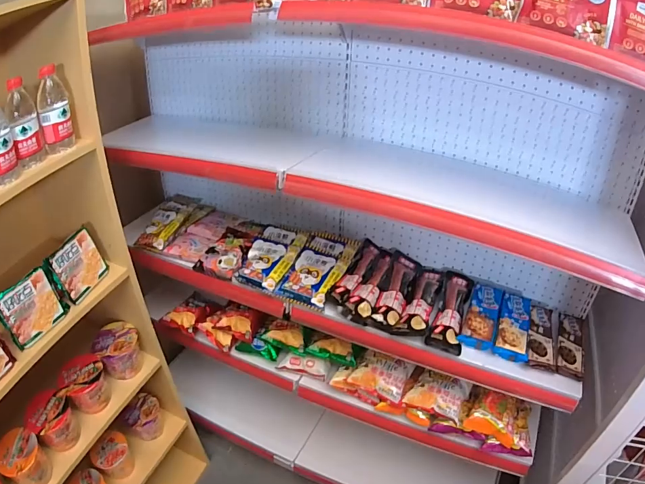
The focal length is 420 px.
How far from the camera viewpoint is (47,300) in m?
0.730

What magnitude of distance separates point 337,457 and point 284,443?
21.6 cm

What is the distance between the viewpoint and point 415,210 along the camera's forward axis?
2.283ft

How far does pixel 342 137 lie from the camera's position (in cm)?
107.2

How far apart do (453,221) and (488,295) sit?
15.27 inches

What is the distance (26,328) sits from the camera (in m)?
0.694

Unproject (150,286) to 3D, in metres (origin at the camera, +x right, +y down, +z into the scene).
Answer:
(-0.759, 0.175, 1.714)

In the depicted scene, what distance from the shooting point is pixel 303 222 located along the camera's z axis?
125.5 cm

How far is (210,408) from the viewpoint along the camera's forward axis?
1.526 metres

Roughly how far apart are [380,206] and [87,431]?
933 mm

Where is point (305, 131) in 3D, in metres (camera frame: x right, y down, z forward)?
(-0.049, -0.301, 1.107)

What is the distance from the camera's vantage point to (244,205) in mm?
1357

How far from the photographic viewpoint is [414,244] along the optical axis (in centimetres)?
111.7

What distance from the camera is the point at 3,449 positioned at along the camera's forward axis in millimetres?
738

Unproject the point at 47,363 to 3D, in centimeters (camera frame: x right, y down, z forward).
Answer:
(-92.8, 35.9, 112.5)
